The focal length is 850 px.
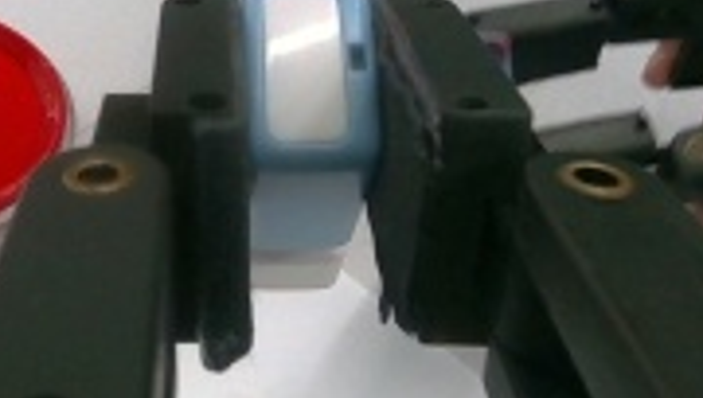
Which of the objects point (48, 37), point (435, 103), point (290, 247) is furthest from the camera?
point (48, 37)

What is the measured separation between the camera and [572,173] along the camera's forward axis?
3.27 inches

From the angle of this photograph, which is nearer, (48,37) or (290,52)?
(290,52)

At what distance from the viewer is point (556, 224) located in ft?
0.25

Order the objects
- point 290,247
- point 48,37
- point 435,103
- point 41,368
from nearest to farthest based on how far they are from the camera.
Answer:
point 41,368
point 435,103
point 290,247
point 48,37

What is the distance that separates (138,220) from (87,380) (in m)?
0.02

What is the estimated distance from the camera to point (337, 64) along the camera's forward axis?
0.10 metres

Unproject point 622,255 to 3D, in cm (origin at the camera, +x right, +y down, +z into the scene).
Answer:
(2.1, 0.4, 7.2)

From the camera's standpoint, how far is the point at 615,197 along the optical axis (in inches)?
3.14

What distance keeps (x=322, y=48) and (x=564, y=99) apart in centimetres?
23.6

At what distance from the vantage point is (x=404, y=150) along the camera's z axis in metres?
0.09

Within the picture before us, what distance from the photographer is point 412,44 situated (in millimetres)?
96

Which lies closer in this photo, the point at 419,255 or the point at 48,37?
the point at 419,255

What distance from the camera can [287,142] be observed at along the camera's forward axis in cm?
9.9

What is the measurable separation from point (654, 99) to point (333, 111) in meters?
0.27

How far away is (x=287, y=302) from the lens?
225mm

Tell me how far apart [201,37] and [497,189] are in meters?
0.04

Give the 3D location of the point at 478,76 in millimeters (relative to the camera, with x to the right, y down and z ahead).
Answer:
(13, -13, 91)

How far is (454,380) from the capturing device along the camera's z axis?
0.753 feet

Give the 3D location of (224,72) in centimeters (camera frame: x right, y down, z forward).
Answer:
(-1.4, -1.4, 9.0)

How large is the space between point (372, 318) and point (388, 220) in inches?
5.39

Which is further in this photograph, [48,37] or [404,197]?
[48,37]

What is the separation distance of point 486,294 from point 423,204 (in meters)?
0.01
